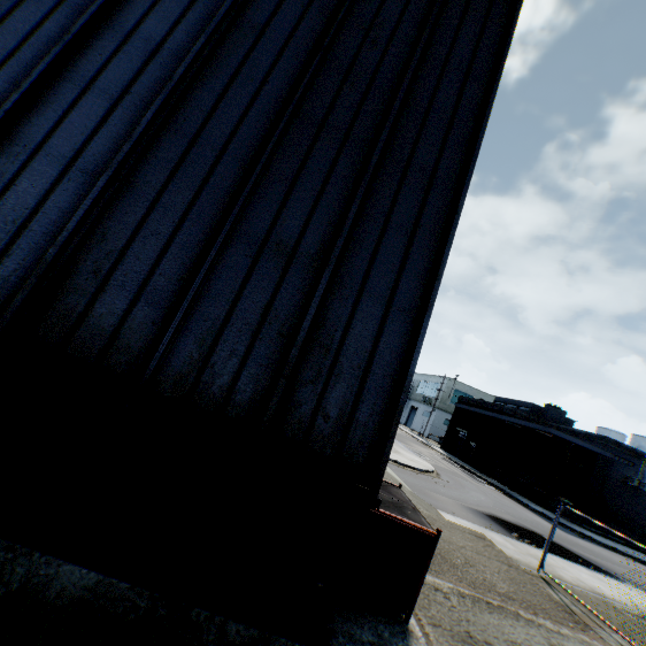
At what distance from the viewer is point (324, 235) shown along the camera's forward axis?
502cm

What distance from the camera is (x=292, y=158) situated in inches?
208

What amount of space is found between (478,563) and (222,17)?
11.3m

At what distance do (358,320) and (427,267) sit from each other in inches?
52.0

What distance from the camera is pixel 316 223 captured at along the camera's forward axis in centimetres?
505

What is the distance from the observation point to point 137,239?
4.50m

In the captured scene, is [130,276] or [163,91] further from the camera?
[163,91]

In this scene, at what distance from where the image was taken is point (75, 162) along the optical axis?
4.64 metres

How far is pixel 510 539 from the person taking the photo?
13553 mm

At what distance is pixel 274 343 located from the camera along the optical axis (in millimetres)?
4439

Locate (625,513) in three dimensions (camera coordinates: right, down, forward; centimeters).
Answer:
(2453, 1545, 2936)

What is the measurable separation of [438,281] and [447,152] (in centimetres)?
231

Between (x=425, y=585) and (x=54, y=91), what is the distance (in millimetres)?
8994

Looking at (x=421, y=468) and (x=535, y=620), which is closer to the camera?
(x=535, y=620)

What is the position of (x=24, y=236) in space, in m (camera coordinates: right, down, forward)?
(-3.43, -0.99, 4.25)

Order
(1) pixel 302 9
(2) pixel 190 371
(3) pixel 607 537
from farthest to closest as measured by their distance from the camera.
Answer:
(3) pixel 607 537
(1) pixel 302 9
(2) pixel 190 371

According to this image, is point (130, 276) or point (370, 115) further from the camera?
point (370, 115)

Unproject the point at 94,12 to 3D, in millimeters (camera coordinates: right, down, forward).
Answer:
(-3146, -4272, 5229)

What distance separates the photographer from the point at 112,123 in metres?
4.90

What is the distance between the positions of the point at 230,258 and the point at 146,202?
125 cm

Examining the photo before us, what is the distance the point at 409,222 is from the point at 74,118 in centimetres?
462

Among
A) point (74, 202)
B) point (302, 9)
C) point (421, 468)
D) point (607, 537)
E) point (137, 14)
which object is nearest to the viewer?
point (74, 202)

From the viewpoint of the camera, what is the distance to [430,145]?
586 cm
